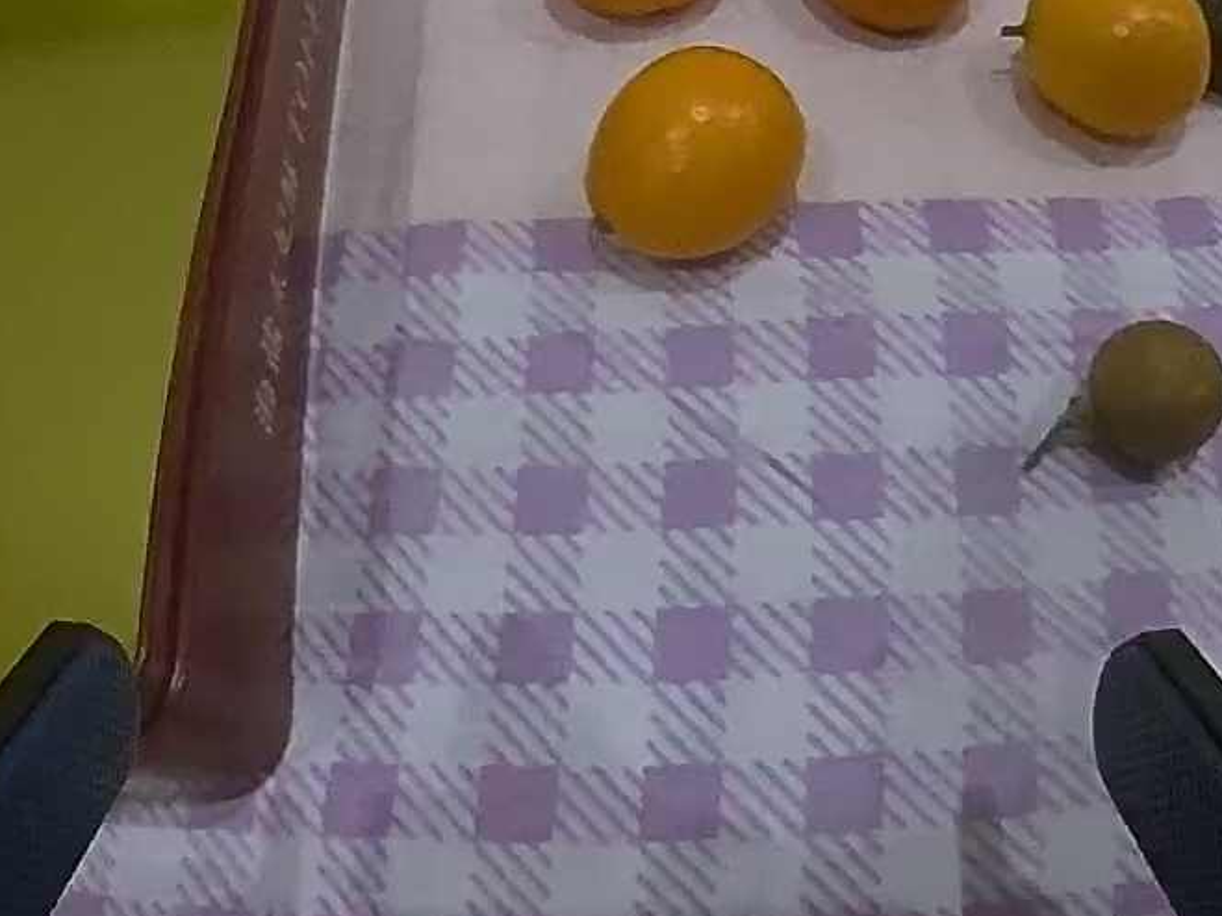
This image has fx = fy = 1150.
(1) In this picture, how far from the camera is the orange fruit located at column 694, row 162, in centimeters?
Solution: 19.7 centimeters
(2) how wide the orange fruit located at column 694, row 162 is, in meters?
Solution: 0.037 meters
